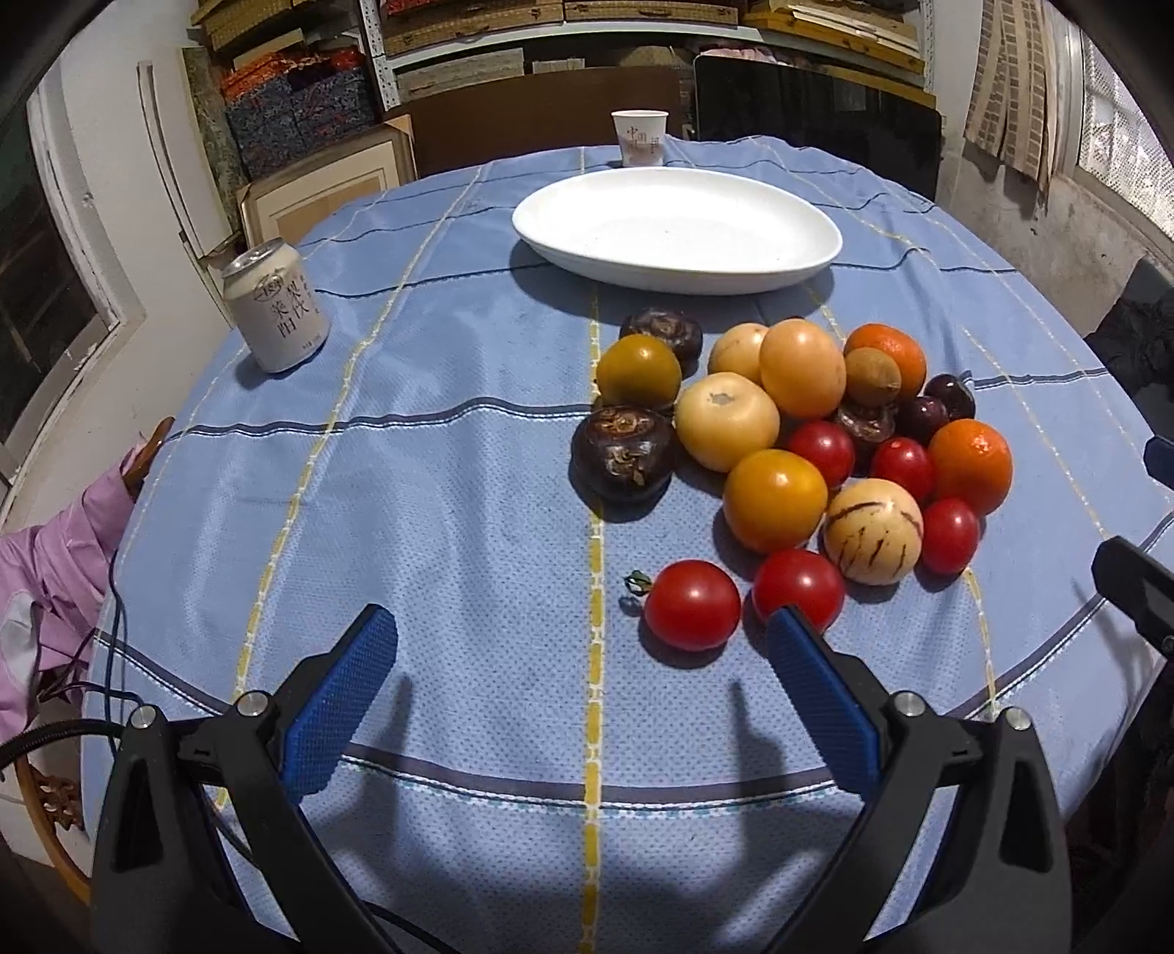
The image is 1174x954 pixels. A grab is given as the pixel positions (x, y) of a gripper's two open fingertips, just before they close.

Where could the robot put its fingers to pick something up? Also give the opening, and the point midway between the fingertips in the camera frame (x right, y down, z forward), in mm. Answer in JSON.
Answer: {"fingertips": [[673, 549], [685, 687]], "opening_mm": 50, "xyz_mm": [33, 43, 142]}

